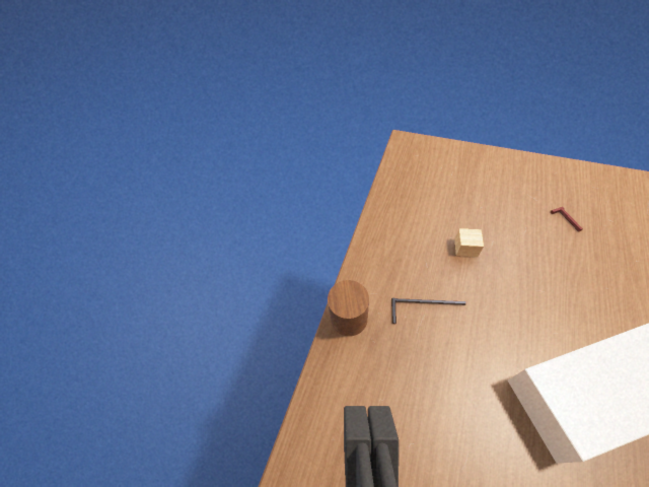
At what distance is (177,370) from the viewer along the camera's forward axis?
3.567 feet

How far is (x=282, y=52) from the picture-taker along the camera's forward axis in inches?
83.10

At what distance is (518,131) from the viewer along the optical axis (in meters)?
1.572

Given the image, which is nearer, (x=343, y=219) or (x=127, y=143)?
(x=343, y=219)

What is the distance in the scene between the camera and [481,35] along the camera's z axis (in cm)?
205.1

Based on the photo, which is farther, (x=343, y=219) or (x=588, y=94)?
(x=588, y=94)

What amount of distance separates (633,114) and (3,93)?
3386mm

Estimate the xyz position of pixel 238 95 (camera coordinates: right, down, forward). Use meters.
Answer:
(-0.467, -0.804, 1.890)

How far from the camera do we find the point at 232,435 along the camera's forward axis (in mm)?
975

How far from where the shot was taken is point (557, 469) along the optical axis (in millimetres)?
300

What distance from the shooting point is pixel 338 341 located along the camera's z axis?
376 mm

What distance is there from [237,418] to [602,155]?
1.723 metres

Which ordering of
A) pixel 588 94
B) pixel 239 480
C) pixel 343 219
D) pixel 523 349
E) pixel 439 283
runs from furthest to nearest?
1. pixel 588 94
2. pixel 343 219
3. pixel 239 480
4. pixel 439 283
5. pixel 523 349

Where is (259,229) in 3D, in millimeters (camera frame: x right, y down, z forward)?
(-259, -54, 1371)

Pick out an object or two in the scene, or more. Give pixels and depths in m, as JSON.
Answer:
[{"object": "cylinder", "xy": [348, 307], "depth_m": 0.341}, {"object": "hex key", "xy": [420, 301], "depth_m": 0.390}, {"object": "block", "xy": [469, 242], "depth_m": 0.404}, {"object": "box", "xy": [589, 397], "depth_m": 0.290}]

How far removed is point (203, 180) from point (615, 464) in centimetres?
155.4

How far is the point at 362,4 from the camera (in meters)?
2.383

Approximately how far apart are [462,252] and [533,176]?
17.9 centimetres
